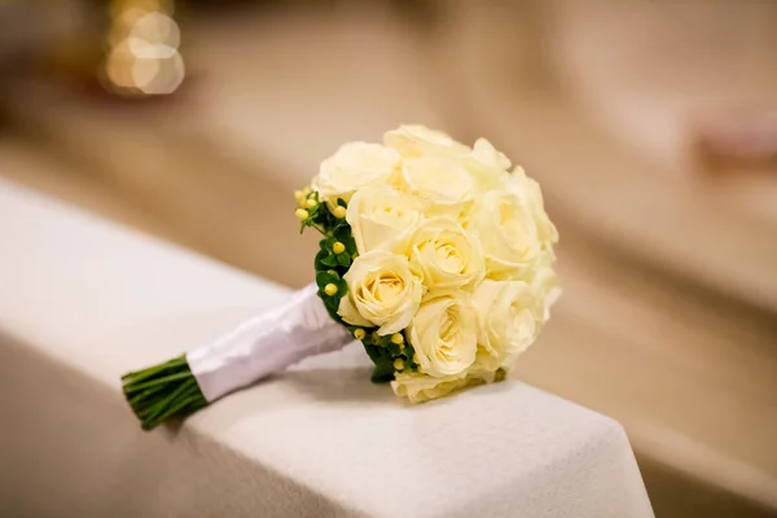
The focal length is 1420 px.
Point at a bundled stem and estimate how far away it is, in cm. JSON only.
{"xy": [162, 391], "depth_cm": 106.8}
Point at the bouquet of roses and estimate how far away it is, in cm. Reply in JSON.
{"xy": [391, 277], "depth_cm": 99.5}
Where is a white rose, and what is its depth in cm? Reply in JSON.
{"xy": [440, 385], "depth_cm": 104.0}
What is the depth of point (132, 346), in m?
1.147
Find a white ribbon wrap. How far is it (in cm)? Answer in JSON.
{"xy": [267, 345], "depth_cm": 107.0}
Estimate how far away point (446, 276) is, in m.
0.988
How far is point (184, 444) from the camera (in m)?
1.061
